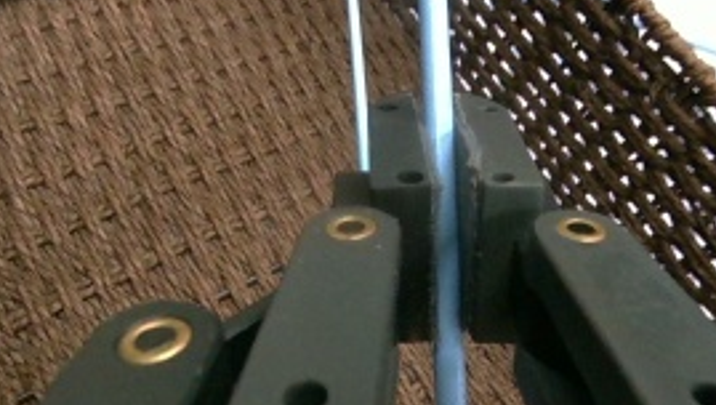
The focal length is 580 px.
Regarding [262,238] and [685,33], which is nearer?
[262,238]

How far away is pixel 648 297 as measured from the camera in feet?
0.211

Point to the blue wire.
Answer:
(432, 38)

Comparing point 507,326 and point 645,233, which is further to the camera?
point 645,233

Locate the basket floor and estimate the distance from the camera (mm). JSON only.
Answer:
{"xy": [102, 145], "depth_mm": 249}

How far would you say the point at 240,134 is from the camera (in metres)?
0.268

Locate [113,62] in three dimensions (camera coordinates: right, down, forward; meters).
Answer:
(-0.111, -0.064, 0.269)

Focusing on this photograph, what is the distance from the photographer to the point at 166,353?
6.2 cm

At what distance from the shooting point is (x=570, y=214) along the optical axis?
0.081 metres

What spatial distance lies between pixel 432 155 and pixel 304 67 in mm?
213

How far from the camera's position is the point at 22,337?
20.9 centimetres

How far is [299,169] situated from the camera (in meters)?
0.268

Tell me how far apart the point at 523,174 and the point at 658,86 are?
0.154 m

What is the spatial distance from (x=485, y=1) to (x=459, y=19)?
0.024 m

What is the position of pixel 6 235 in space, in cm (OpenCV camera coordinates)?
(-13.0, 1.2, 22.2)

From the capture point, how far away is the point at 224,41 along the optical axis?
0.953 ft

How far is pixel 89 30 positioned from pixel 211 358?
0.840 feet

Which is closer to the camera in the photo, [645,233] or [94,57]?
[645,233]

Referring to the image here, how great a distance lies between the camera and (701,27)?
417mm
